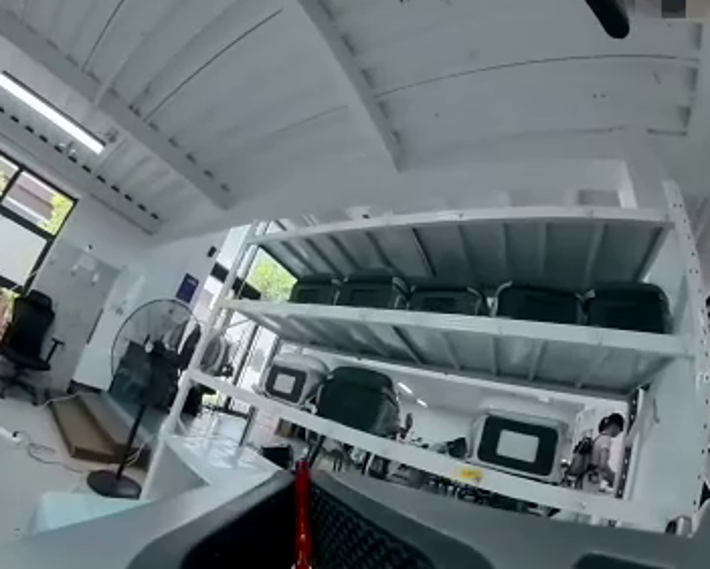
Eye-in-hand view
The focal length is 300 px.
**Give me the range from the camera to the spot at pixel <439, 221>. Give it in m. Roughly is fine.**
I'd say 1.2 m.

**How far off is the spot at pixel <302, 284> from whoever took this picture? Give it in m. Roughly is fine.**
1.5 m from the camera.

**Depth estimate for the spot at pixel <189, 53>, please. Give it in m. Roughly is fine.**
Approximately 1.7 m.

**farther from camera: the spot at pixel <397, 195> than the spot at pixel <530, 306>?**
yep

**How far does the spot at pixel <179, 158> lie from the point of view of this shot? Give it in m. Roughly is fine.**
Roughly 2.7 m.

